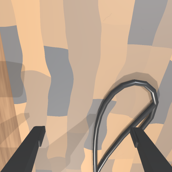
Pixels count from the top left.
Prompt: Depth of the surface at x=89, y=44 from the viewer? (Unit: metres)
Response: 0.161 m

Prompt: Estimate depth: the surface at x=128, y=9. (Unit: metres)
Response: 0.146 m

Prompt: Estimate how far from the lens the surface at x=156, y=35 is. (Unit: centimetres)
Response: 15.7 cm

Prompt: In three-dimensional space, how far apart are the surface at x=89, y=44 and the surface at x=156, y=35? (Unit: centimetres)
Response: 6.7 cm

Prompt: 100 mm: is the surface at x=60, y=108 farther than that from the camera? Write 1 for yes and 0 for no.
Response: 1

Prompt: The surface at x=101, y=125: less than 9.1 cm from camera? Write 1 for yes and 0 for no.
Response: 0

